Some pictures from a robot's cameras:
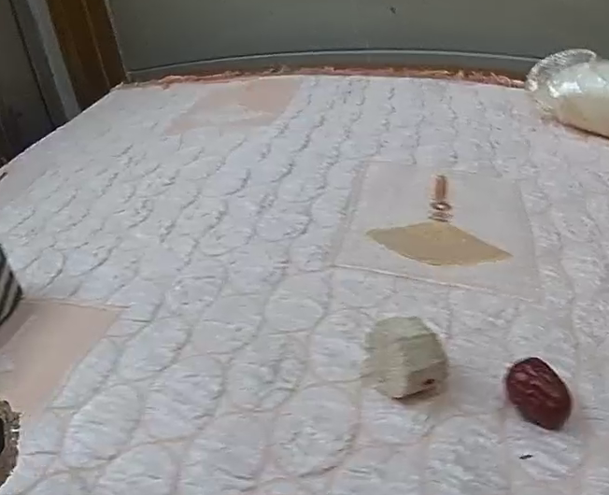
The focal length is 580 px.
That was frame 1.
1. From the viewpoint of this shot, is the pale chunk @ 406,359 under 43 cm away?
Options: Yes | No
Yes
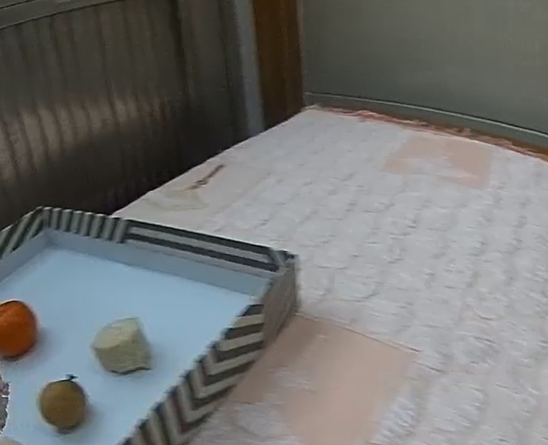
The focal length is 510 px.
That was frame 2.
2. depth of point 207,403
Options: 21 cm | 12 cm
21 cm
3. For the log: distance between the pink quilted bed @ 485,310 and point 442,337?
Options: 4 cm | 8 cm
4 cm
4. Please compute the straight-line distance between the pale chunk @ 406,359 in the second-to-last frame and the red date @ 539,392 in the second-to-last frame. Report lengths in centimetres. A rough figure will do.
5 cm.
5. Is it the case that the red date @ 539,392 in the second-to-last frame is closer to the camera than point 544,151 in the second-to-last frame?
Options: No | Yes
Yes
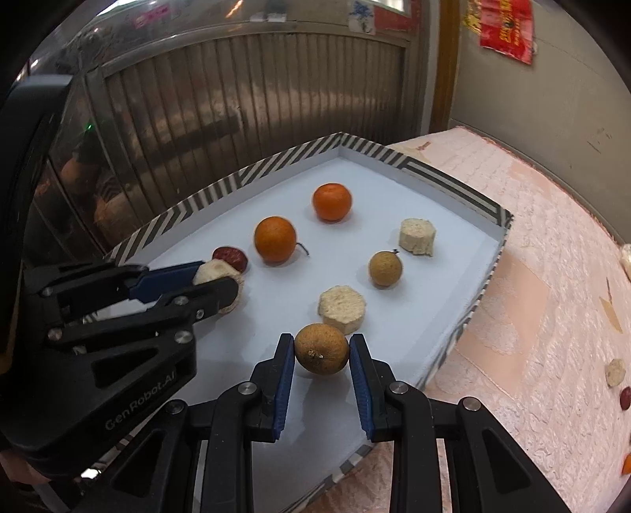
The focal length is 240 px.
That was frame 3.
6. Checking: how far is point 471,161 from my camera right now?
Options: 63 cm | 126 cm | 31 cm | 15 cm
31 cm
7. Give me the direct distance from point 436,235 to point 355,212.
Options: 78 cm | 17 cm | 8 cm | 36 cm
8 cm
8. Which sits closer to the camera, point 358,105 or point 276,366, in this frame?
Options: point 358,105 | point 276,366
point 276,366
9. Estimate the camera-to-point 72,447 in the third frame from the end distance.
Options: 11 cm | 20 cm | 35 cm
20 cm
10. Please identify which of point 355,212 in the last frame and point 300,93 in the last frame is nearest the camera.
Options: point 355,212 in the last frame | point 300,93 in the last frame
point 355,212 in the last frame
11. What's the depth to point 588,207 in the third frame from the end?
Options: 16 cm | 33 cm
33 cm
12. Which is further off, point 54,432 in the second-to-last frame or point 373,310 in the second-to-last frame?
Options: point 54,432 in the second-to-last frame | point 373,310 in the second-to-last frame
point 373,310 in the second-to-last frame
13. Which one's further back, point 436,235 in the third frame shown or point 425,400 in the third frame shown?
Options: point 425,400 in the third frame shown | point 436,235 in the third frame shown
point 436,235 in the third frame shown
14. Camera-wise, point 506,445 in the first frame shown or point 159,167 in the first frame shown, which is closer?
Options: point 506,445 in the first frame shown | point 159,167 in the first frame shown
point 506,445 in the first frame shown
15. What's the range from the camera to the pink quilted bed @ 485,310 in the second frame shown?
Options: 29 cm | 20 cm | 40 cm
29 cm
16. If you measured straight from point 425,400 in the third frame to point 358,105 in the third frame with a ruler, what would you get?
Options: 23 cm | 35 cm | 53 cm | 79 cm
53 cm
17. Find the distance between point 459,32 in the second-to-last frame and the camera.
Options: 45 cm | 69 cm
69 cm
